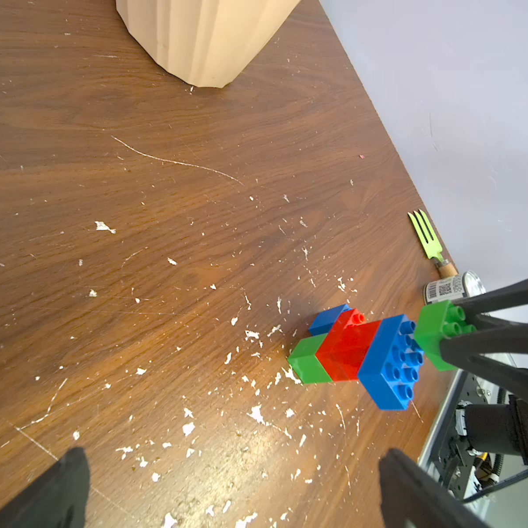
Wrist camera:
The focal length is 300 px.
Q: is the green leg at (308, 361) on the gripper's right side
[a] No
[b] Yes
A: [b] Yes
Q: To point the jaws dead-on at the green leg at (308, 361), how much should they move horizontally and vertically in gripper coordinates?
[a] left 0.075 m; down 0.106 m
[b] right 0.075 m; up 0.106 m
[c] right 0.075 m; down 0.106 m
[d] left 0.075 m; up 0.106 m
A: [c] right 0.075 m; down 0.106 m
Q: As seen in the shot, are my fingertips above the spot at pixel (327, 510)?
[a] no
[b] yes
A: [b] yes
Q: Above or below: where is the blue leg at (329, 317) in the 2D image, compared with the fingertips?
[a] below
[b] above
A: [b] above
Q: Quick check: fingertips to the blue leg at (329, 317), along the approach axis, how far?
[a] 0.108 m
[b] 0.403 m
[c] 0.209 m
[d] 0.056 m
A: [c] 0.209 m
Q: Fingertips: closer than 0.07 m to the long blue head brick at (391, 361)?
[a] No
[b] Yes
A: [a] No
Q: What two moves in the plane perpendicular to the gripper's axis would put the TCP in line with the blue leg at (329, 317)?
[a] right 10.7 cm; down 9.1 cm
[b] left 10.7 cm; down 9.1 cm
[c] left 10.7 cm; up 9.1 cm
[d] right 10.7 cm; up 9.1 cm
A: [a] right 10.7 cm; down 9.1 cm
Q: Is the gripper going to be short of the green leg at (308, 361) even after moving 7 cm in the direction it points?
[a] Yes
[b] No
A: [a] Yes
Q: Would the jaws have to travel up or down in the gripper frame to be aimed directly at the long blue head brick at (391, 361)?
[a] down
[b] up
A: [a] down
